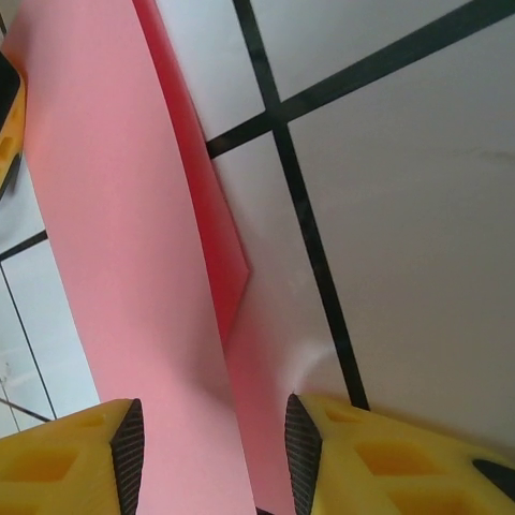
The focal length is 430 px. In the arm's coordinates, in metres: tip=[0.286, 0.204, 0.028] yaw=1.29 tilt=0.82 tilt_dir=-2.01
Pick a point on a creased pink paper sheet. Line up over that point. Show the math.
Creased pink paper sheet: pixel (104, 161)
Where the gripper would land: (266, 383)
Offset right in the image ≈ -0.060 m
Offset up in the image ≈ 0.050 m
Image right, in the arm's axes = (cos(yaw), sin(yaw)) = (cos(1.29), sin(1.29)) = (0.277, 0.961)
Image up, in the arm's axes = (-sin(yaw), cos(yaw)) = (-0.961, 0.277)
Move = offset right × image right + offset up × image up = -0.060 × (0.277, 0.961) + 0.050 × (-0.961, 0.277) = (-0.065, -0.044) m
New position = tip + move = (0.286, 0.204) + (-0.065, -0.044) = (0.221, 0.160) m
Length of the move = √((-0.065)² + (-0.044)²) = 0.078 m
Lined up before the move (within 0.02 m)? 0.078 ≥ 0.02, so no
